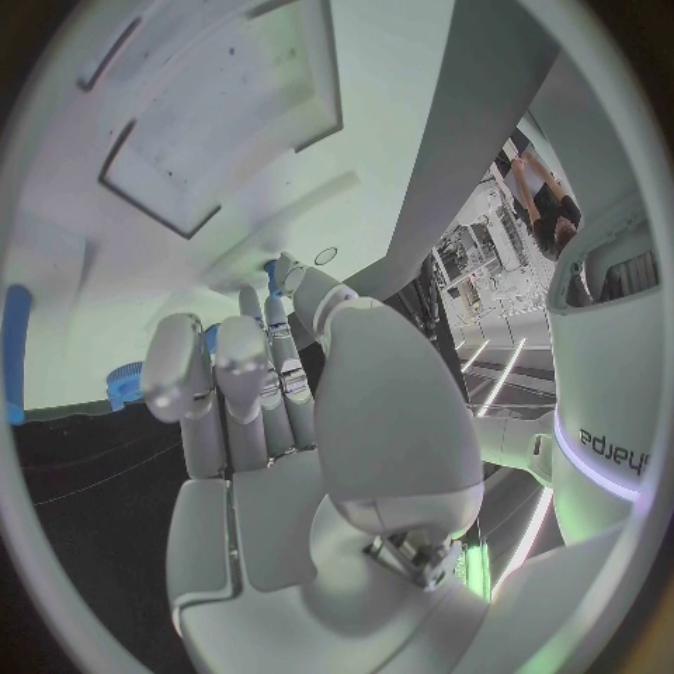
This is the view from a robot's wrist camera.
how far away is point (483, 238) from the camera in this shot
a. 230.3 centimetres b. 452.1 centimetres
a
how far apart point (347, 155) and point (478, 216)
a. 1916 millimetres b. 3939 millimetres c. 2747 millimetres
c
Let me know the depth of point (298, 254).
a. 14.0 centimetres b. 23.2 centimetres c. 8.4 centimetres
a
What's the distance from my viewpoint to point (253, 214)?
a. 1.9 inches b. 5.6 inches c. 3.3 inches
c
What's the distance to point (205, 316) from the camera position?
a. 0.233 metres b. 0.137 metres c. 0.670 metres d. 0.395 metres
b
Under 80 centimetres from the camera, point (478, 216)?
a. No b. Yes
a
